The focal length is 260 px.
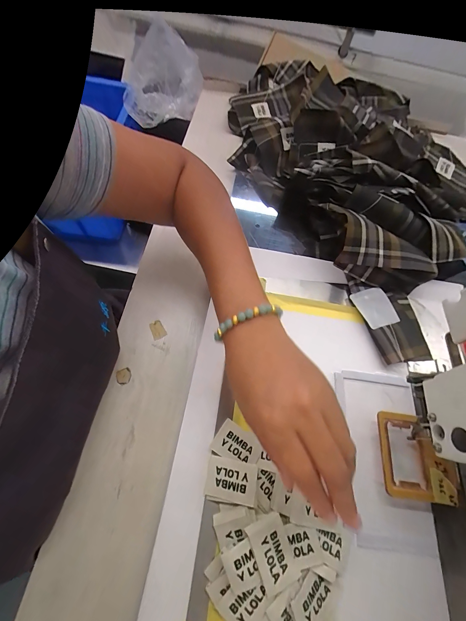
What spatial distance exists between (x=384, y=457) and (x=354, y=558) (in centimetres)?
9.7

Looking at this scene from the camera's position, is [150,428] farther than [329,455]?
Yes

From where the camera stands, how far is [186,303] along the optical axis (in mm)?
371

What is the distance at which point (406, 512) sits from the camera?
0.270 m

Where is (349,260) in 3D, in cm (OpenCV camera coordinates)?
(16.1, -6.9, 35.4)

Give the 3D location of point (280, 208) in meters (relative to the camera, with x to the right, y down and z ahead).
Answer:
(0.083, -0.178, 0.447)

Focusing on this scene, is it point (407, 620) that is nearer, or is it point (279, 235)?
point (407, 620)

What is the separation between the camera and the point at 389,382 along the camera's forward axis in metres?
0.328

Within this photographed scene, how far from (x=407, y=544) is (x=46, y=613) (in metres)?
0.340

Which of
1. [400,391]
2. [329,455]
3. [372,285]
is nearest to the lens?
[329,455]

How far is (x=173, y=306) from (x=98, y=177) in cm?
18.1

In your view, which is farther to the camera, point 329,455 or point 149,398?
point 149,398

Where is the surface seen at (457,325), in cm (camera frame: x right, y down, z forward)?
(19.3, 1.3, 22.2)

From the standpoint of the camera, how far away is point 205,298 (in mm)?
372

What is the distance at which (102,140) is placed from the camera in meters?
0.225

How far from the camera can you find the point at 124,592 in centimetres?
23.3

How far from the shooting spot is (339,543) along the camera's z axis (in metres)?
0.245

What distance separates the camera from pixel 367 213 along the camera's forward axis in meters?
0.369

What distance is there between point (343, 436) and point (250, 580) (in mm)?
159

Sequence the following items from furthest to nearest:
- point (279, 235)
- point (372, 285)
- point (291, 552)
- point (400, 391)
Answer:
point (279, 235)
point (372, 285)
point (400, 391)
point (291, 552)

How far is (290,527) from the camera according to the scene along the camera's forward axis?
9.47 inches

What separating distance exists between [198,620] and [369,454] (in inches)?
8.67
